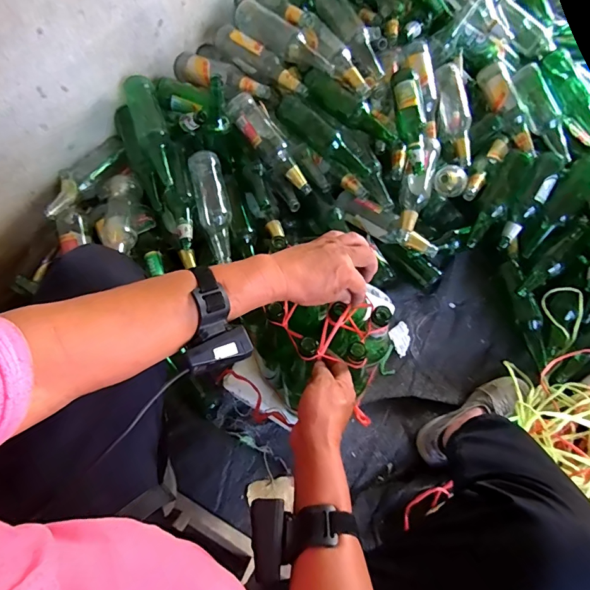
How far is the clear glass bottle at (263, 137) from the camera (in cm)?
89.6
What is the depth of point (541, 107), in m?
0.96
